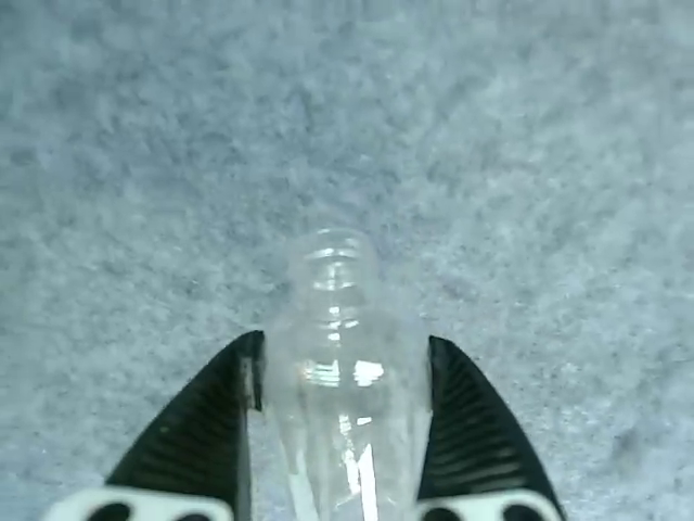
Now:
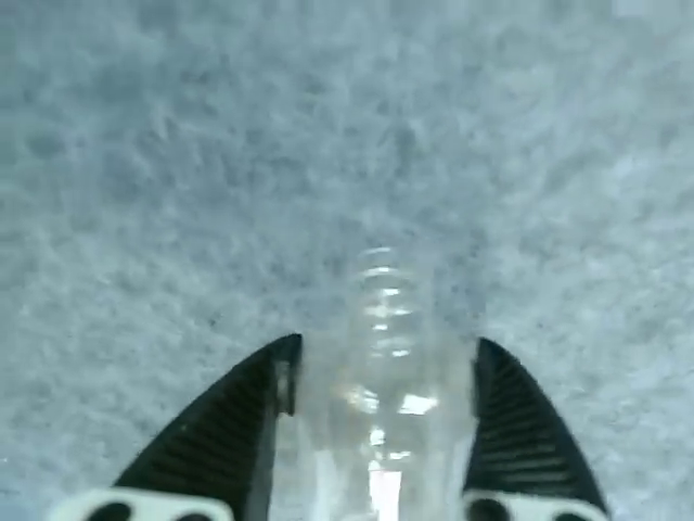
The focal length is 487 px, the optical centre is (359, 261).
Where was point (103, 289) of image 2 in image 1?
[93, 276]
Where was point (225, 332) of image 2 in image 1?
[201, 298]
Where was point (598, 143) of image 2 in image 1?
[471, 73]
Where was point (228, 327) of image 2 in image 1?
[203, 292]
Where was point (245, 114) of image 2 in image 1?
[174, 100]
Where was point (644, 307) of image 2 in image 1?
[555, 216]
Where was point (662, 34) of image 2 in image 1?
out of view
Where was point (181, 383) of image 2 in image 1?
[175, 354]
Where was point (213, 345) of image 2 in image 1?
[194, 314]
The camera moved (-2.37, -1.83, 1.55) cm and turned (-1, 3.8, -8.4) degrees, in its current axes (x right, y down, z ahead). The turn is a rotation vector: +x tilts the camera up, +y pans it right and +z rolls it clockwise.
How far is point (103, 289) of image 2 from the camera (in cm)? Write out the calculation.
In image 1: (93, 276)
Lens distortion: small
Corrected for the turn = (93, 276) rotated by (1, -3.8, 8.4) degrees = (51, 225)
Shift in y = 225 - 289 = -64 px
Pixels from centre = 225 - 261 = -36 px
Depth = (focal length * move down - pixels from centre * move ahead) / shift = (487 * (-1.83) - (-36) * 1.55) / (-64) = (-891.21 - (-55.8)) / (-64) = -835.41 / (-64) = 13.1 cm
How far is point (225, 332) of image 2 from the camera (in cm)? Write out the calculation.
In image 1: (201, 298)
Lens distortion: small
Corrected for the turn = (201, 298) rotated by (1, -3.8, 8.4) degrees = (161, 264)
Shift in y = 264 - 332 = -68 px
Pixels from centre = 264 - 261 = 3 px
Depth = (focal length * move down - pixels from centre * move ahead) / shift = (487 * (-1.83) - 3 * 1.55) / (-68) = (-891.21 - 4.65) / (-68) = -895.86 / (-68) = 13.2 cm
